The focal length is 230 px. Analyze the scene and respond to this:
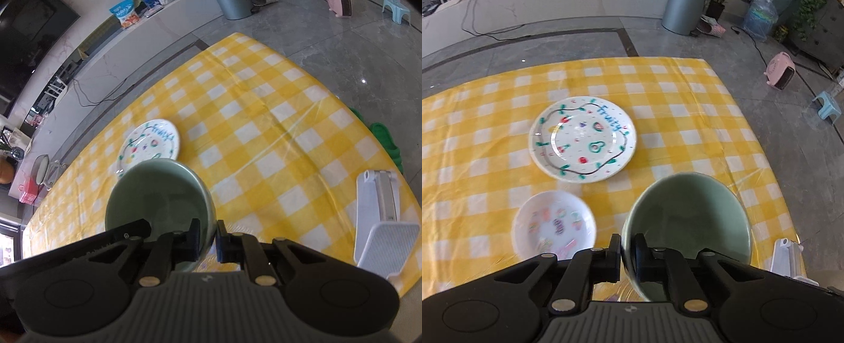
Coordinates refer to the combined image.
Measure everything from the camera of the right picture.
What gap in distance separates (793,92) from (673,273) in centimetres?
183.2

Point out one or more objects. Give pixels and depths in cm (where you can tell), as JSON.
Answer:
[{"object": "yellow checked tablecloth", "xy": [674, 104], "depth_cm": 37.8}, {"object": "large white plate", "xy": [582, 139], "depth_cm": 30.8}, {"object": "metal bin", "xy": [685, 8], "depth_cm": 113.7}, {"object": "small patterned white plate", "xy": [555, 222], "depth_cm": 25.2}, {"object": "pink heater", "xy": [780, 70], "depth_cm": 111.3}, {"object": "blue stool", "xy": [826, 103]}]

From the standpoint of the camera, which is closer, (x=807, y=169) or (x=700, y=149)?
(x=700, y=149)

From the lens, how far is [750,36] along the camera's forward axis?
162.1cm

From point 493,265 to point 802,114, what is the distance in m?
1.727

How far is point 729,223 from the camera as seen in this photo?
0.529 feet

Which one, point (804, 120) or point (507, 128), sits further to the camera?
point (804, 120)

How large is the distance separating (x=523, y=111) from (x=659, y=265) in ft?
1.063

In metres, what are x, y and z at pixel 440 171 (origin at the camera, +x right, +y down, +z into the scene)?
(-0.295, -0.006, 0.252)

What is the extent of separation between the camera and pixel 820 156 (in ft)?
3.431

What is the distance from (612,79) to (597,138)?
139 millimetres

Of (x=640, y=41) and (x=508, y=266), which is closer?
(x=508, y=266)

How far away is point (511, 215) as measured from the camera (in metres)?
0.249

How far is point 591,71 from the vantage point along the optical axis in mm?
386

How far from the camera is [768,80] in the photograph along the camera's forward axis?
4.125ft

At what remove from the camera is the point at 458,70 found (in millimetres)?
897

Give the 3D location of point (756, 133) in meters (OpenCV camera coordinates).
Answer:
(0.605, -0.193, 0.982)

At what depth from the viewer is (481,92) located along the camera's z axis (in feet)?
1.080
